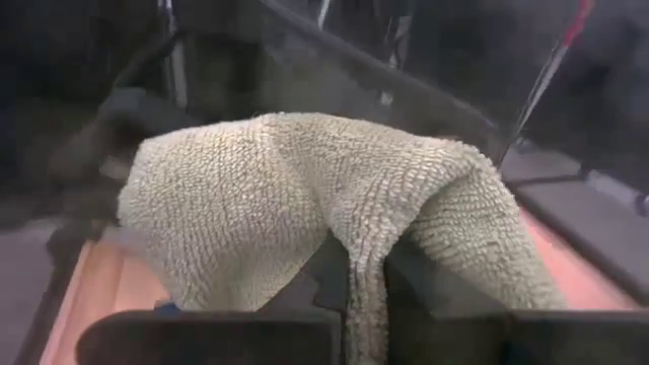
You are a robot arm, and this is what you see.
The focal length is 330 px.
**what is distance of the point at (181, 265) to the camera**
118 mm.

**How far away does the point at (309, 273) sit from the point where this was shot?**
72 mm.

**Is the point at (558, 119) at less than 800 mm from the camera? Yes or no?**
Yes.

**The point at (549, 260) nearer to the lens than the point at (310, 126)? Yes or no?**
No.

